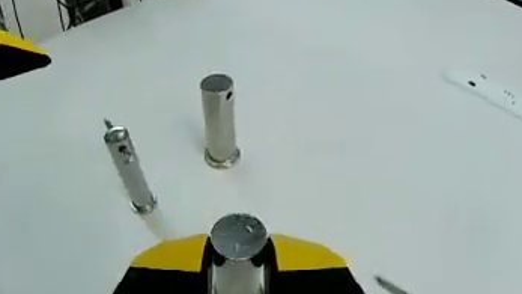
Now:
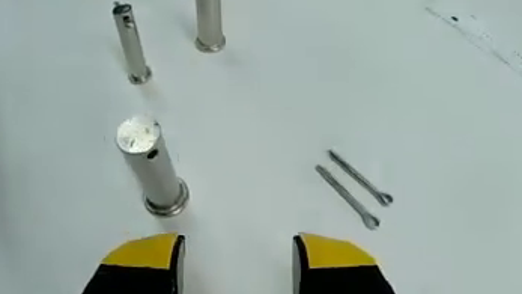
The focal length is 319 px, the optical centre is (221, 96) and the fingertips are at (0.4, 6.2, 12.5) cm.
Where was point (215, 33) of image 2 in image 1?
[228, 146]
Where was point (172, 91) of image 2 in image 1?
[185, 222]
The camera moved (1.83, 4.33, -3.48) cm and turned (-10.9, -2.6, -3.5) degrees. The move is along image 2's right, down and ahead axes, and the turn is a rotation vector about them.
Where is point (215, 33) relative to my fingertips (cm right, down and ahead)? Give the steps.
In image 1: (228, 146)
Lens distortion: small
With the camera's turn undone = (228, 146) rotated by (10.9, 2.6, 3.5) degrees = (241, 86)
Disparity in y = 86 - 33 = 53 px
Pixels from centre = 86 - 96 = -10 px
Depth = (focal length × move down - pixels from centre × move ahead) / disparity = (319 × 4.33 - (-10) × (-3.48)) / 53 = (1381.27 - 34.8) / 53 = 1346.47 / 53 = 25.4 cm
Right of the camera = (x - centre x) × depth / focal length = (215 - 221) × 25.4 / 319 = -0.5 cm
Down from the camera = (y - centre y) × depth / focal length = (33 - 96) × 25.4 / 319 = -5.0 cm
From the fingertips = (right, down, depth) - fingertips = (-0.5, -5.0, 25.4) - (0.4, 6.2, 12.5) = (-0.9, -11.2, 12.9) cm
Is that point where the fingertips would close? no
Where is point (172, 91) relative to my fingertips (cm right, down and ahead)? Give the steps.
In image 1: (185, 222)
Lens distortion: too large to triangulate
Depth ≈ 23.2 cm
Right of the camera = (x - centre x) × depth / focal length = (172 - 221) × 23.2 / 319 = -3.6 cm
Down from the camera = (y - centre y) × depth / focal length = (91 - 96) × 23.2 / 319 = -0.4 cm
From the fingertips = (right, down, depth) - fingertips = (-3.6, -0.4, 23.2) - (0.4, 6.2, 12.5) = (-4.0, -6.6, 10.7) cm
Is that point where the fingertips would close? no
